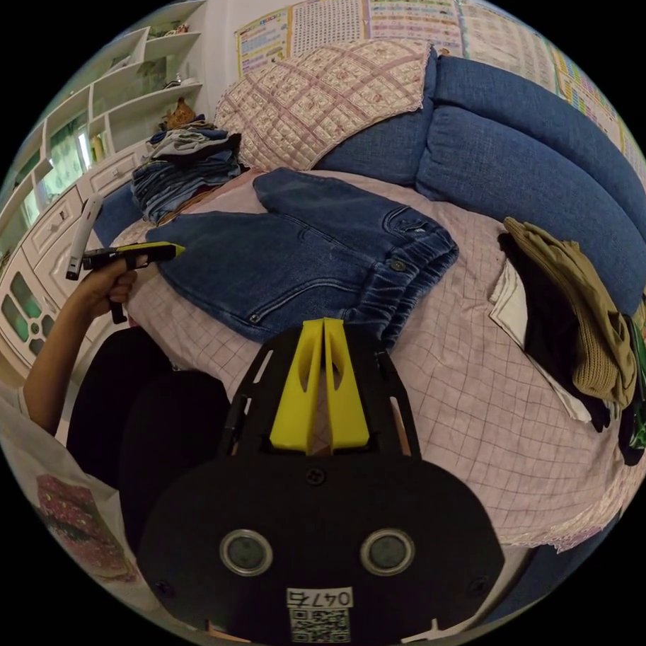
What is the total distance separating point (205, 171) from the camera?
892mm

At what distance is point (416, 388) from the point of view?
264 mm

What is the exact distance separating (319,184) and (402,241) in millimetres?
540

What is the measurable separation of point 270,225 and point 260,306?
12.35 inches

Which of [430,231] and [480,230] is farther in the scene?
[480,230]

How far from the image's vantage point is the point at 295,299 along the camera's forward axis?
0.366 metres

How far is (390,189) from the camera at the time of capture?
2.523ft

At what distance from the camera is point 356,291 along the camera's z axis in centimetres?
36.8

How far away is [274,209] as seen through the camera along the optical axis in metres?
0.593

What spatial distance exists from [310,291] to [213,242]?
38.8cm

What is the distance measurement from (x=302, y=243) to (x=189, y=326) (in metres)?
0.321

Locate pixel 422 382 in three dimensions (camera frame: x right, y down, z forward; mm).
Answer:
(150, 90, 268)

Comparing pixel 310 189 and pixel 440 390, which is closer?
pixel 440 390

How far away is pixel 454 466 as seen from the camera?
0.640ft

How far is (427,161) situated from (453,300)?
0.779 meters

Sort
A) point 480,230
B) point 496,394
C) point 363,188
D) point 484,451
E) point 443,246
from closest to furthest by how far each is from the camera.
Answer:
1. point 484,451
2. point 496,394
3. point 443,246
4. point 480,230
5. point 363,188

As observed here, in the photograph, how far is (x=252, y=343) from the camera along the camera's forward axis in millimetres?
322

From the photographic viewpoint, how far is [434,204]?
69.4 cm

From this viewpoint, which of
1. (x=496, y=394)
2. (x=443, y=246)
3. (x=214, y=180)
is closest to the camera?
(x=496, y=394)

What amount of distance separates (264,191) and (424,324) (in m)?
0.868

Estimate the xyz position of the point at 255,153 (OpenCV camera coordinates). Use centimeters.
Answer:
(-44.5, -109.3, 96.3)

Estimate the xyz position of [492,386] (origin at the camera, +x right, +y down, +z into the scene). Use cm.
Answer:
(28.8, 10.8, 25.0)

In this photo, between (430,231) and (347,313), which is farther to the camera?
(430,231)
